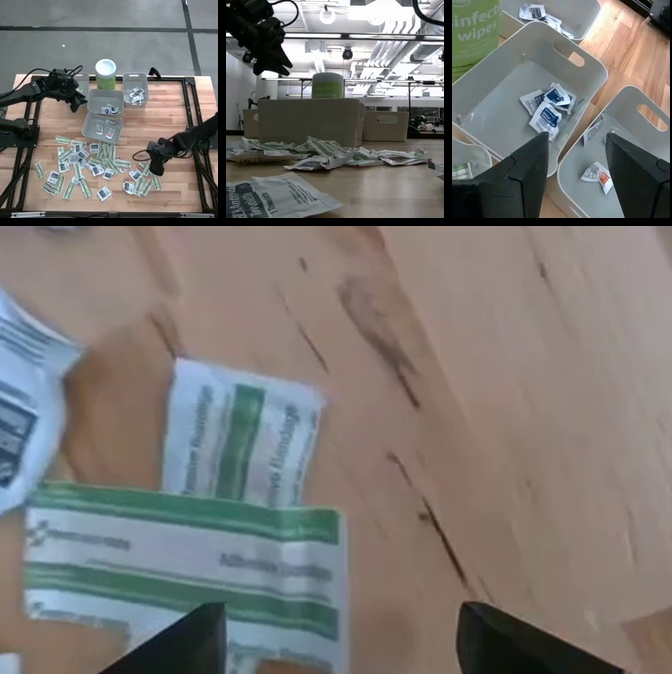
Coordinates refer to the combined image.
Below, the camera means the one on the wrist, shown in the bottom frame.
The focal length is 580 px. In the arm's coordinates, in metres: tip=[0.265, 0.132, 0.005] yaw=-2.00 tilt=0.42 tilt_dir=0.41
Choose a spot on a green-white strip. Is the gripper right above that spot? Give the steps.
Green-white strip: at (183, 561)
Where the gripper would land: (368, 605)
Error right in the image ≈ -0.040 m
Error up in the image ≈ 0.009 m
Image right, in the arm's axes = (cos(yaw), sin(yaw)) = (cos(-2.00), sin(-2.00)) = (-0.416, -0.909)
Image up, in the arm's axes = (-sin(yaw), cos(yaw)) = (0.909, -0.416)
Move = error right × image right + error up × image up = -0.040 × (-0.416, -0.909) + 0.009 × (0.909, -0.416) = (0.025, 0.033) m
Goal = tip + move = (0.265, 0.132) + (0.025, 0.033) = (0.290, 0.165) m
Distance to move = √(0.025² + 0.033²) = 0.041 m
Lined up (within 0.02 m)? 0.041 ≥ 0.02, so no
